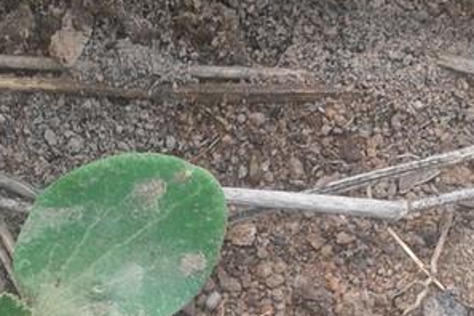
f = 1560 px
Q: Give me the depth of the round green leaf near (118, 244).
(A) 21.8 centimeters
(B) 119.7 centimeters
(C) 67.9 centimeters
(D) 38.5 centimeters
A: D
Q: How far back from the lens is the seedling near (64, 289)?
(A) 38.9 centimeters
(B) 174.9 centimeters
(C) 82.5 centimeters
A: A
